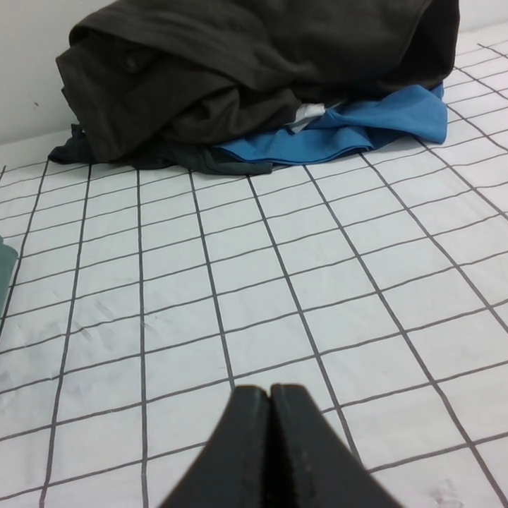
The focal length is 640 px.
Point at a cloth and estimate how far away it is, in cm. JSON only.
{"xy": [365, 124], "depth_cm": 52.5}
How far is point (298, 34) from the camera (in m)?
0.56
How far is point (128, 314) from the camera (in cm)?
40.7
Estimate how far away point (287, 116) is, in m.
0.57
